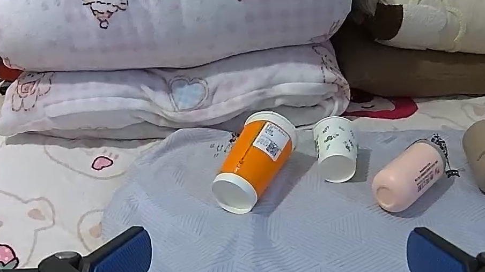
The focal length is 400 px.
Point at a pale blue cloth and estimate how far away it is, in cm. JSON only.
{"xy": [281, 256], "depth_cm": 45.7}
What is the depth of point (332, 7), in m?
0.632
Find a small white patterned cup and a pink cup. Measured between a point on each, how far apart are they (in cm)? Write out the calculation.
Small white patterned cup: at (336, 149), depth ≈ 55.5 cm
Pink cup: at (409, 175), depth ≈ 49.7 cm
Gap across the image ≈ 9.3 cm
Depth gap = 55.5 − 49.7 = 5.8 cm
Total distance = √(gap across the image² + depth gap²) = √(9.3² + 5.8²) = 11.0 cm
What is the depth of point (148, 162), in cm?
61.8
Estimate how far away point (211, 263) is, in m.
0.447
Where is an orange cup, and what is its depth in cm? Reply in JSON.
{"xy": [254, 162], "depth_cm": 52.0}
